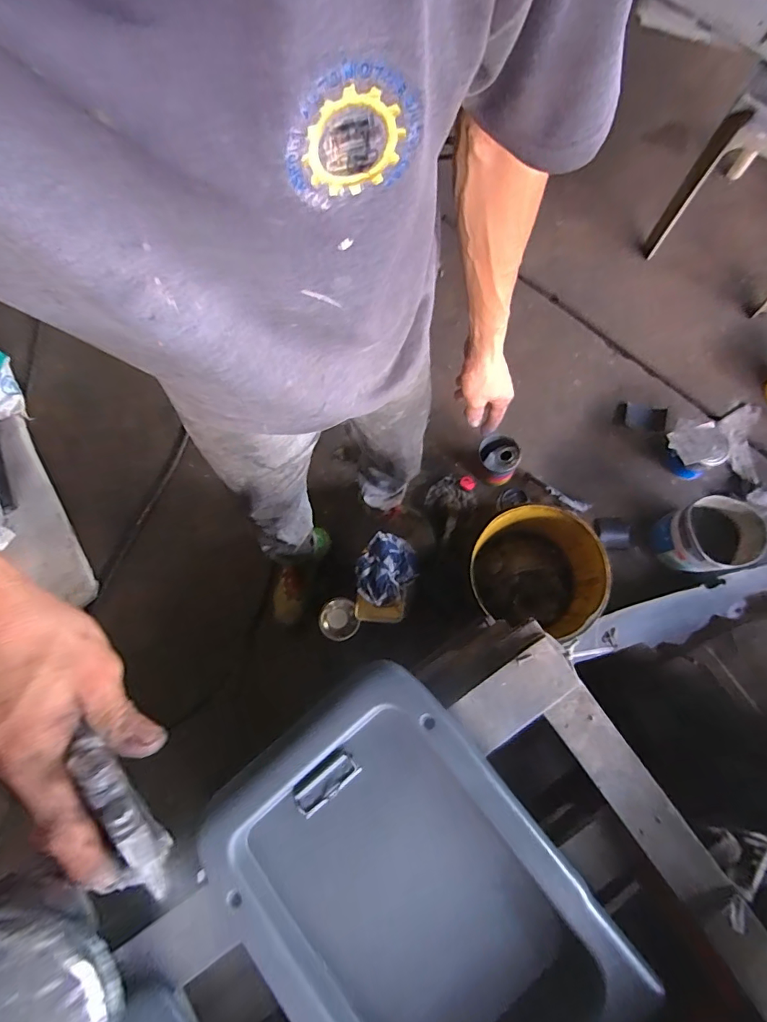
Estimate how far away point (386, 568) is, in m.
0.962
